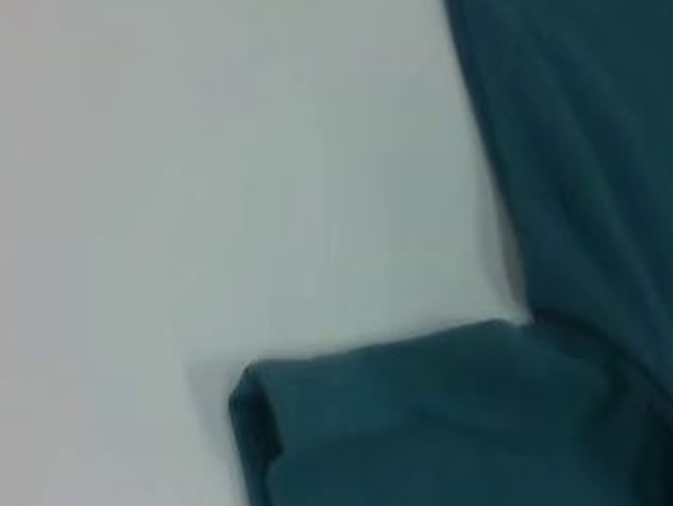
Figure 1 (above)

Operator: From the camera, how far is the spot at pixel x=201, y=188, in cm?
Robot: 25.7 cm
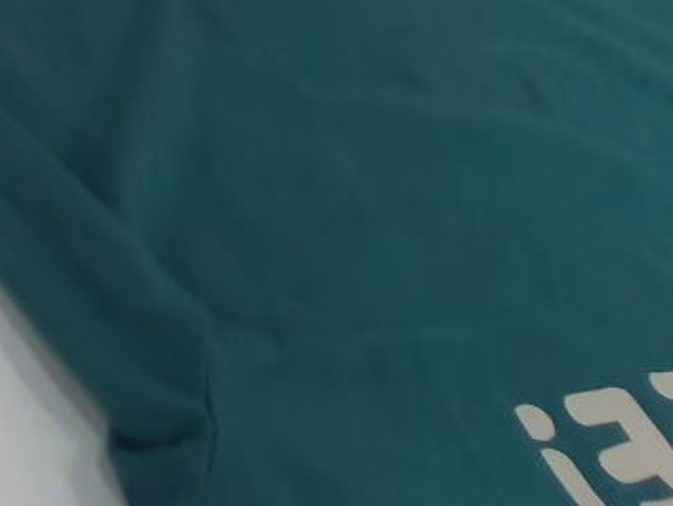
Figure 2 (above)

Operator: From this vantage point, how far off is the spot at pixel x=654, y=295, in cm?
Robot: 40.6 cm
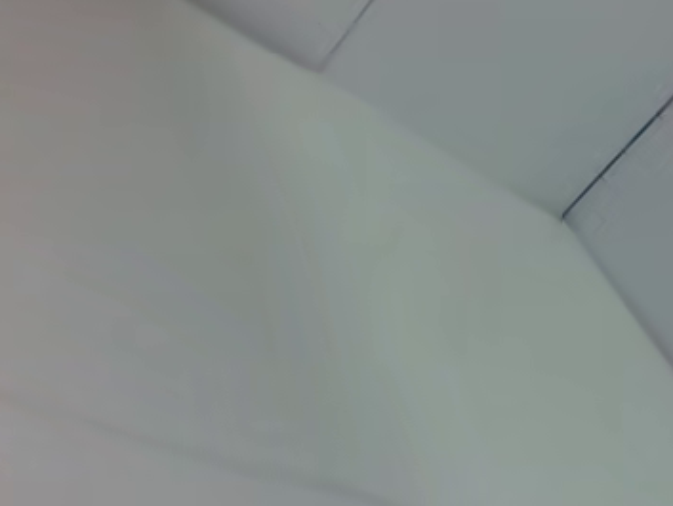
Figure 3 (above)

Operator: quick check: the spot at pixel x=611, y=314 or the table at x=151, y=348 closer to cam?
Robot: the table at x=151, y=348
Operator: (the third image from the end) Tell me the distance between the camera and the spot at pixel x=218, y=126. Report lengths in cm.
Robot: 26.9 cm
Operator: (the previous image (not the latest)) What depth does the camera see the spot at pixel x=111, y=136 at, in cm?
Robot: 35.0 cm
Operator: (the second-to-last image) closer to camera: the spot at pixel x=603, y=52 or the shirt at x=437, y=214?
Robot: the shirt at x=437, y=214
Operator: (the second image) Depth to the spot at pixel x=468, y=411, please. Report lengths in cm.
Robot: 32.3 cm
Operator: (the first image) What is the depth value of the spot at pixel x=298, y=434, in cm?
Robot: 22.7 cm
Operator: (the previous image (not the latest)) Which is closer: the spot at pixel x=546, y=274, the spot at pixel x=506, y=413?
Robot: the spot at pixel x=506, y=413
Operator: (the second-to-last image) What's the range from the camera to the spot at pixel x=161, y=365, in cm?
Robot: 28.9 cm
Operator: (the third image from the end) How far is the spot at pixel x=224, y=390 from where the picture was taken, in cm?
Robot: 23.0 cm
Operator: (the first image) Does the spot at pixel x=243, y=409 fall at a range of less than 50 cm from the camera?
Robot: yes
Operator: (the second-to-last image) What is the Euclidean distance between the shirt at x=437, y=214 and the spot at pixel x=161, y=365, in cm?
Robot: 13.2 cm
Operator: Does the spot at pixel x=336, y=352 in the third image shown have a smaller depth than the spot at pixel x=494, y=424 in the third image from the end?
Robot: no
